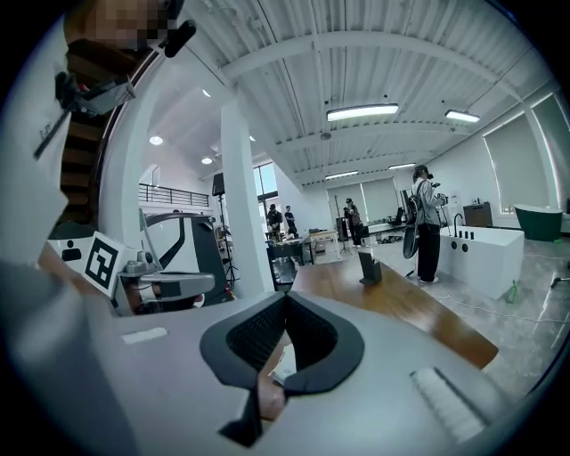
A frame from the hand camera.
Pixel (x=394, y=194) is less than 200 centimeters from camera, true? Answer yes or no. No.
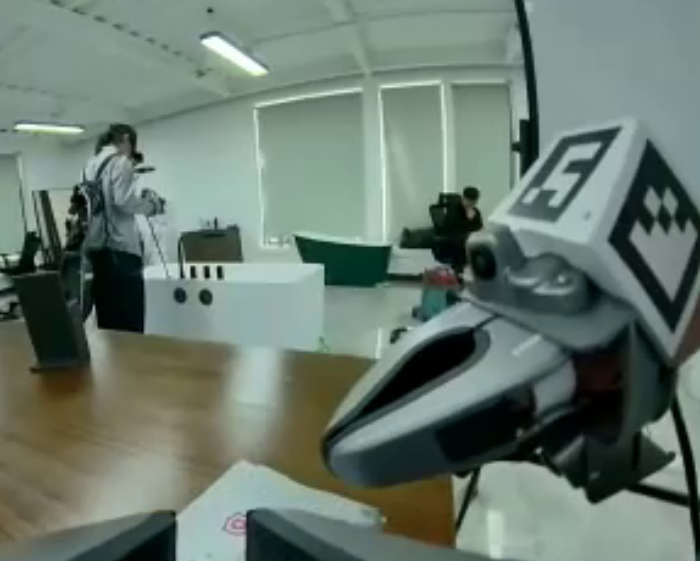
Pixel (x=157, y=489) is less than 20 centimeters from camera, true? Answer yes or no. No.
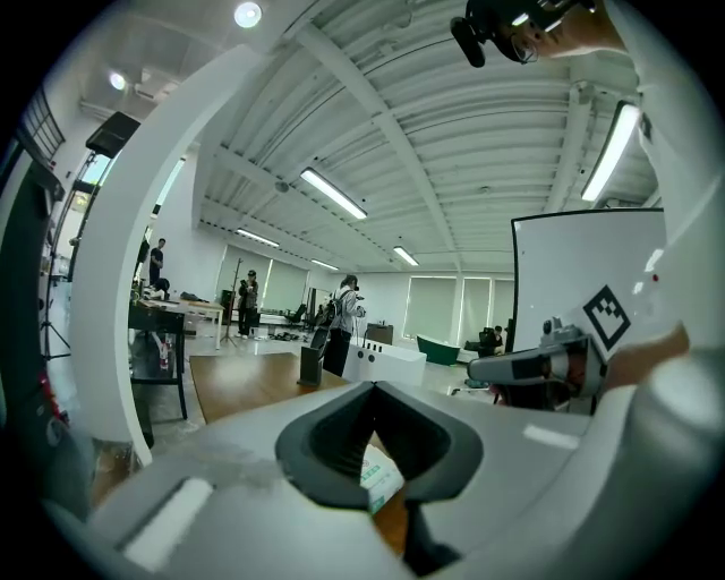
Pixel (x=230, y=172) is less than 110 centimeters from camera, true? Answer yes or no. No.
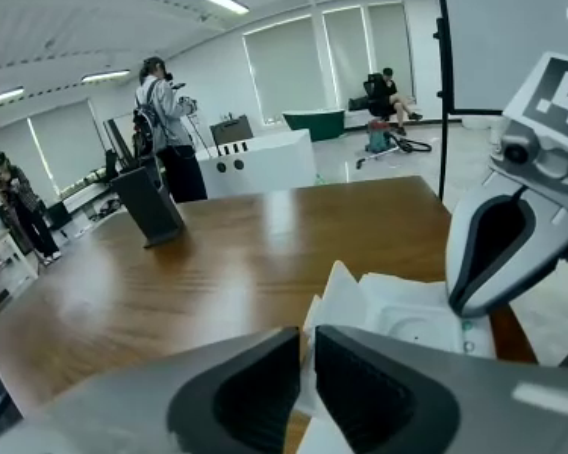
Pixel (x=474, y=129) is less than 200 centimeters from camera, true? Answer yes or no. No.
